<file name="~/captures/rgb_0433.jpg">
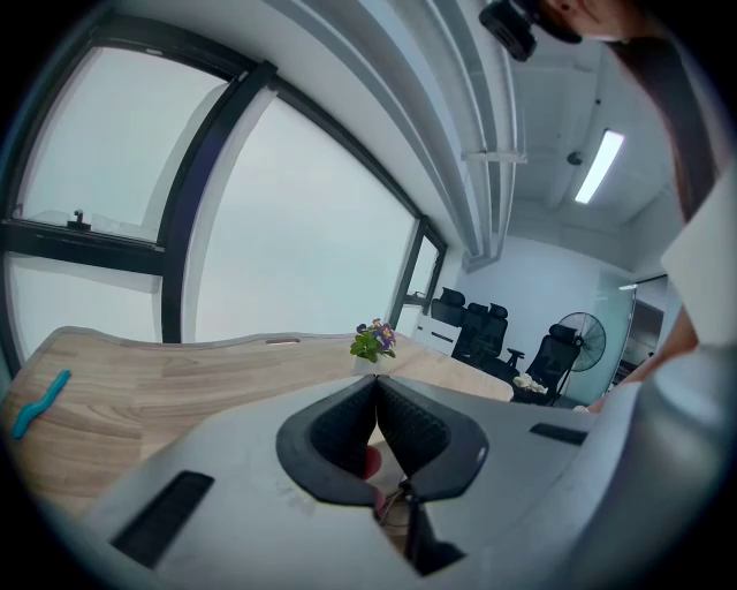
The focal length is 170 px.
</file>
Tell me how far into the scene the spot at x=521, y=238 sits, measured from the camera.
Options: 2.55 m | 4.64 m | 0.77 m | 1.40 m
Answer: 2.55 m
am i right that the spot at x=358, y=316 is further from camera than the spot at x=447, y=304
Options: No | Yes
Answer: No
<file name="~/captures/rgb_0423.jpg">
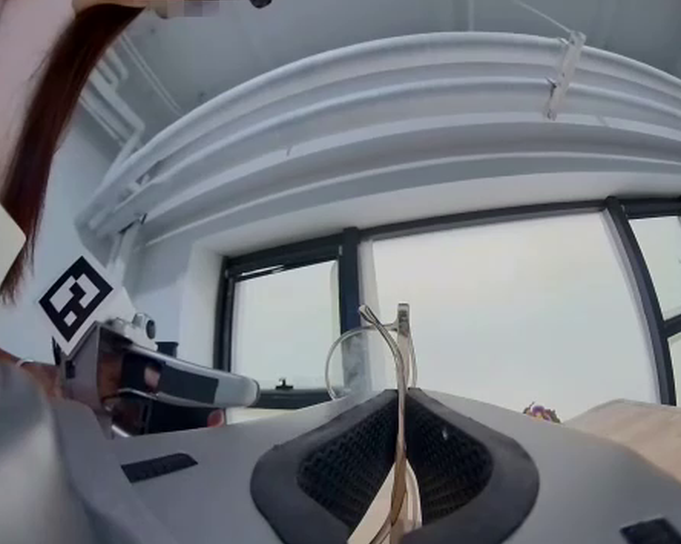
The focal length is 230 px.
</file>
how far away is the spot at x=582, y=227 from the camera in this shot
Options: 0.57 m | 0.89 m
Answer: 0.89 m
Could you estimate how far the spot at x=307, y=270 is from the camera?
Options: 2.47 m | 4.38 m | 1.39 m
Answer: 1.39 m
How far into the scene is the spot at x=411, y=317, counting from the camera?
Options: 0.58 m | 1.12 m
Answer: 1.12 m
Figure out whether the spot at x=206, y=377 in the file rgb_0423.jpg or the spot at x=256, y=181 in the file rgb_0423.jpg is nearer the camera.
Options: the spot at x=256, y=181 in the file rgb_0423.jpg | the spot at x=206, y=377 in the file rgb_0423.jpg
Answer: the spot at x=206, y=377 in the file rgb_0423.jpg
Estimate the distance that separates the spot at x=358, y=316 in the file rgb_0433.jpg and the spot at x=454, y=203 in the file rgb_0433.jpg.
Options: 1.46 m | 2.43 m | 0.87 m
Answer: 1.46 m
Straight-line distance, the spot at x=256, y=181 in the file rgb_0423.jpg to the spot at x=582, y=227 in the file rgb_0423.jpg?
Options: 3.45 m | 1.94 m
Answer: 1.94 m
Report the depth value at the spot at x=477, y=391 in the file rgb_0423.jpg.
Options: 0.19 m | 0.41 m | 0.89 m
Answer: 0.89 m
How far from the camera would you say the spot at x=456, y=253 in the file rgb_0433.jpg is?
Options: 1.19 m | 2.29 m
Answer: 2.29 m
